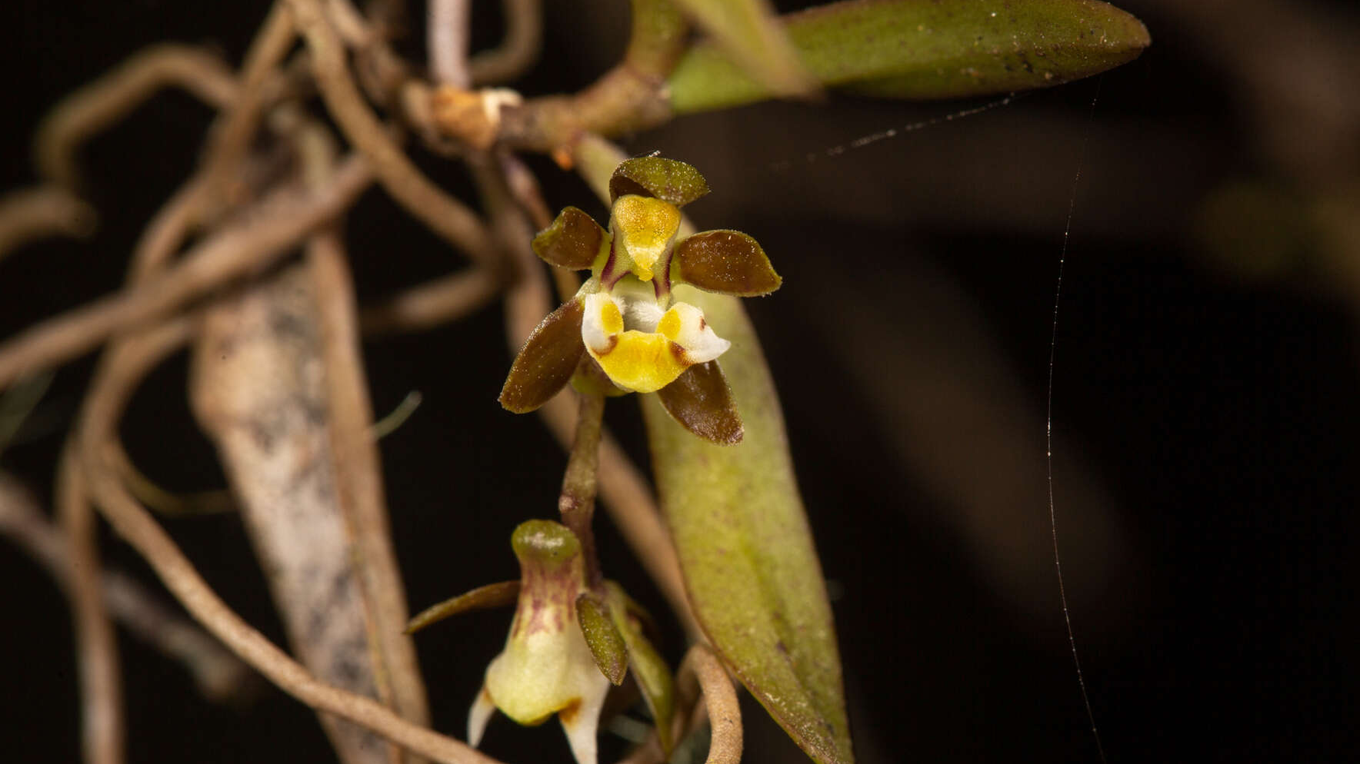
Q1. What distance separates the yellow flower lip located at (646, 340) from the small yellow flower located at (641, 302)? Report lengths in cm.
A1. 0.6 cm

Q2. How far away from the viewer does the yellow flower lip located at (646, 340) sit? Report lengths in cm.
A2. 8.2 cm

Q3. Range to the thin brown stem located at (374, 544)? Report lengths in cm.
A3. 10.1 cm

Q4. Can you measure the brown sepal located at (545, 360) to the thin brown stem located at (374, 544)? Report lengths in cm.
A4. 2.3 cm

